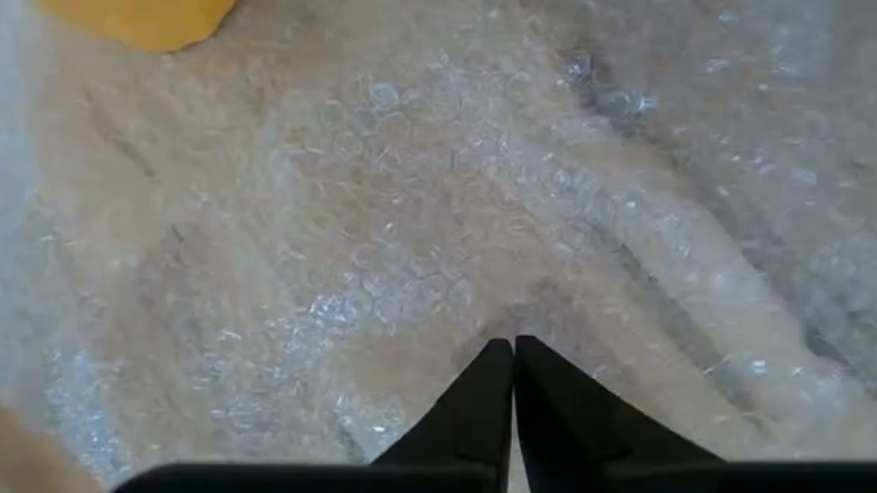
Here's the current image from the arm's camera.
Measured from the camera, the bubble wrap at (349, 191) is seven inches away.
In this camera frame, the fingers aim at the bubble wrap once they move up.
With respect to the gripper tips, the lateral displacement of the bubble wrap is two inches left.
